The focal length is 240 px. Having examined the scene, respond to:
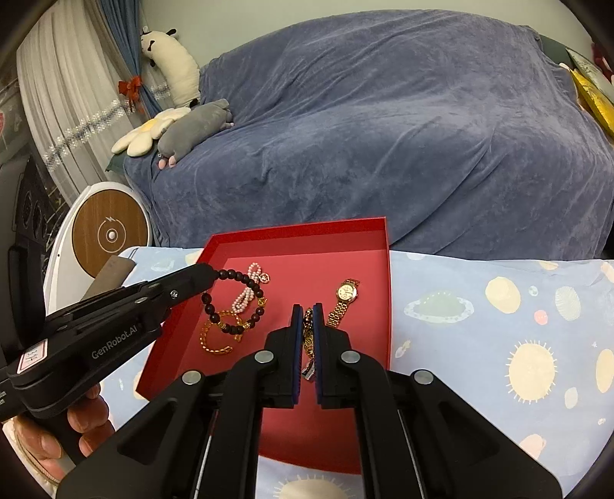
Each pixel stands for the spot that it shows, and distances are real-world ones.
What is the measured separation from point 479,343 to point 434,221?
1.660ft

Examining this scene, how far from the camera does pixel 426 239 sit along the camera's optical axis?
62.7 centimetres

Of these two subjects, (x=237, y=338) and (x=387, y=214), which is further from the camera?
(x=387, y=214)

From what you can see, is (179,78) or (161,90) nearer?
(179,78)

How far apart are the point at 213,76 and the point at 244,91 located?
310 millimetres

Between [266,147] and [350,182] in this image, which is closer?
[350,182]

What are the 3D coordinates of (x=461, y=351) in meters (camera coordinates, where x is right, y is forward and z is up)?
(0.140, 0.167, -0.092)

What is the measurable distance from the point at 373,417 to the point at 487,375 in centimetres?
18.1

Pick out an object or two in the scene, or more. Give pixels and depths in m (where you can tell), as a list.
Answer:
- dark bead bracelet (234,299)
- gold chain (308,334)
- red tray (378,246): 0.274 m

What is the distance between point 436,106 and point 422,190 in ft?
1.07

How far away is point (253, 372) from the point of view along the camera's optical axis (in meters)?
0.07

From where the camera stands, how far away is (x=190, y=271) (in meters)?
0.14

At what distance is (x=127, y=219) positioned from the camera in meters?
0.92

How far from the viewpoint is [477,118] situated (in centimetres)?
49.4

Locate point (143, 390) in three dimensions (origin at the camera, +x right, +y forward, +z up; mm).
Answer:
(-176, 175, -152)

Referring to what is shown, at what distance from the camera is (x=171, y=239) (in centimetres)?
110.6

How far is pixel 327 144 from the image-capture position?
62.6 centimetres

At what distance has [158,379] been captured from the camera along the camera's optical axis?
0.20 m
